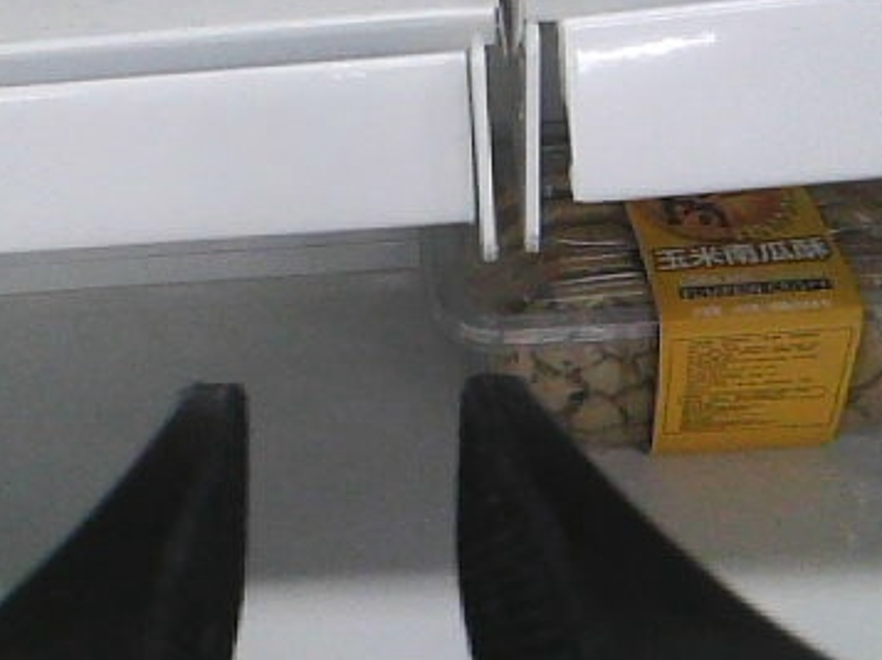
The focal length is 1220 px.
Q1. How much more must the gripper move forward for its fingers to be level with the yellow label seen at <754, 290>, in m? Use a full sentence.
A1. Counting only the direction the gripper points, the yellow label seen at <754, 290> is ahead of the jaw tips by 0.303 m.

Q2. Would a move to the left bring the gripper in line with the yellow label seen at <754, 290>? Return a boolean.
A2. false

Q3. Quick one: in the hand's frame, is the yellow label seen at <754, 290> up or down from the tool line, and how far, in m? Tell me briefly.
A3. Move 0.136 m down.

